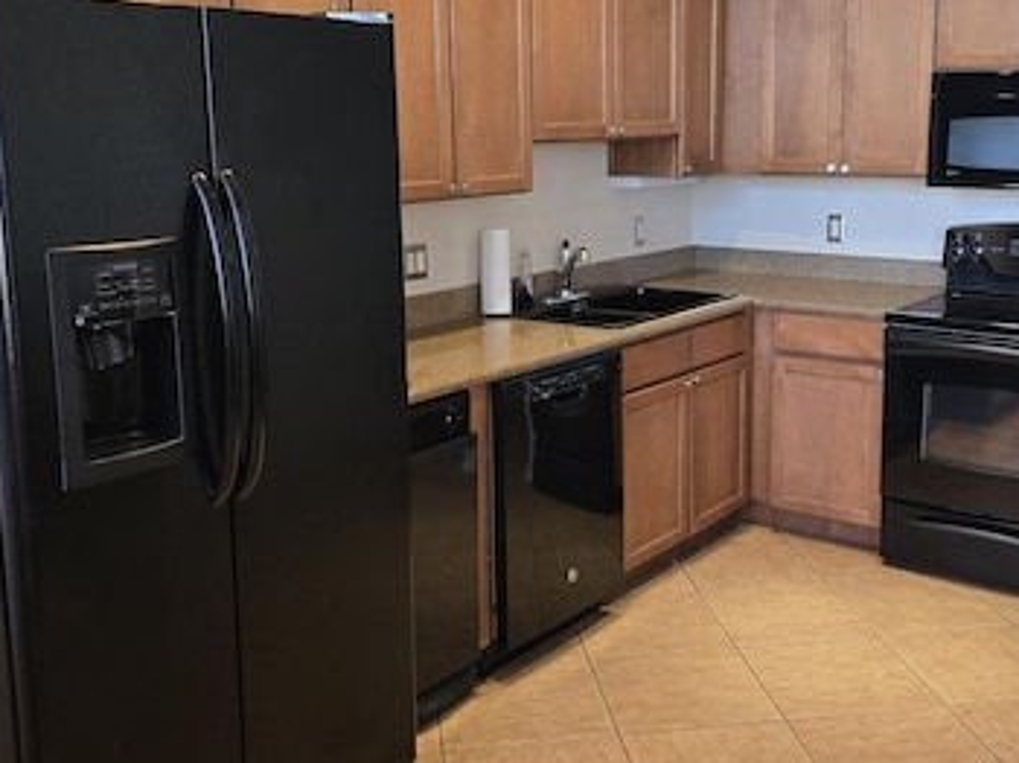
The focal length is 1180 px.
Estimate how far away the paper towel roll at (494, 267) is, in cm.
390.6
